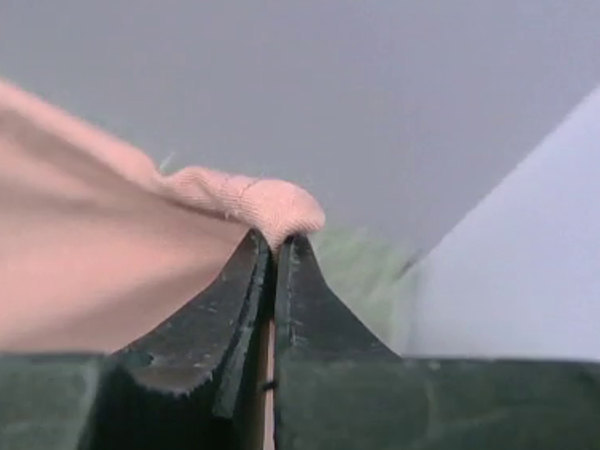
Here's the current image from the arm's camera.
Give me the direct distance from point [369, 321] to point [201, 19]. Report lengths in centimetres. about 39.9 cm
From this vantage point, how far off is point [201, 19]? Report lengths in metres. about 0.597 m
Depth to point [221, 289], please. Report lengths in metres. about 0.104 m
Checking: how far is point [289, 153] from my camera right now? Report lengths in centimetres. about 73.8 cm
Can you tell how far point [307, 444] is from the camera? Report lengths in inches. about 1.3 in
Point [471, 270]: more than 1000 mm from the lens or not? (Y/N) N
